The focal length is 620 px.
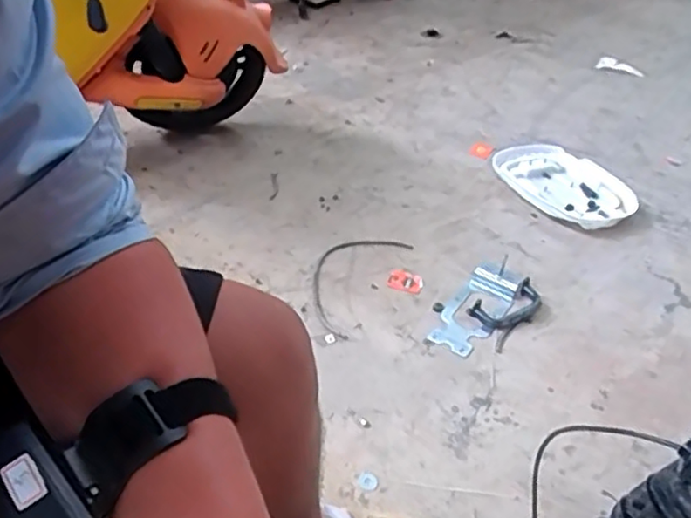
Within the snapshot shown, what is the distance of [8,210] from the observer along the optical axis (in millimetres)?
288

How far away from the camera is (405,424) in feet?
3.31

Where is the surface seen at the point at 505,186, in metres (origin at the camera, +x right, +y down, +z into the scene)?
(0.411, -0.187, 1.600)

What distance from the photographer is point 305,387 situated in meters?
0.48

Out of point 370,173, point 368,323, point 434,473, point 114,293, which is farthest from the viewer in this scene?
point 370,173

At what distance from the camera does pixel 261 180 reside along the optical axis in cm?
152.4

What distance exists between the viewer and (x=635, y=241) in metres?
1.51

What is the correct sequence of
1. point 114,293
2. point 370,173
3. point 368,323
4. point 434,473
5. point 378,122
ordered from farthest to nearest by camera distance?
1. point 378,122
2. point 370,173
3. point 368,323
4. point 434,473
5. point 114,293

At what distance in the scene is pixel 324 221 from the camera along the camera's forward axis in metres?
1.43

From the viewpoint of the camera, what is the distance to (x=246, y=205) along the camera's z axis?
146.0cm

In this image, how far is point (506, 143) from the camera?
5.880 ft

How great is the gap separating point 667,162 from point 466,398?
1.23 m

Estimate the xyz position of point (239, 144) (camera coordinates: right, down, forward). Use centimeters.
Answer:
(-28.2, -30.6, 166.2)

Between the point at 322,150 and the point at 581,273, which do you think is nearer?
the point at 581,273

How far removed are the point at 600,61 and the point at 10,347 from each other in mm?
2489

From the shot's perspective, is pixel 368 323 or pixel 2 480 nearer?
pixel 2 480

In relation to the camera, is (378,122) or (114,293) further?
(378,122)

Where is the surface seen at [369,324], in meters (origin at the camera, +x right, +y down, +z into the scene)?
(0.045, 0.125, 1.182)

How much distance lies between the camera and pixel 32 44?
27.3 cm

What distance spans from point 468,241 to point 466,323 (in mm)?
287

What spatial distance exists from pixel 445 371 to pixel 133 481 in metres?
0.87

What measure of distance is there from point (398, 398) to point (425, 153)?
0.83 m

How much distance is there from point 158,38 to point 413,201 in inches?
27.05
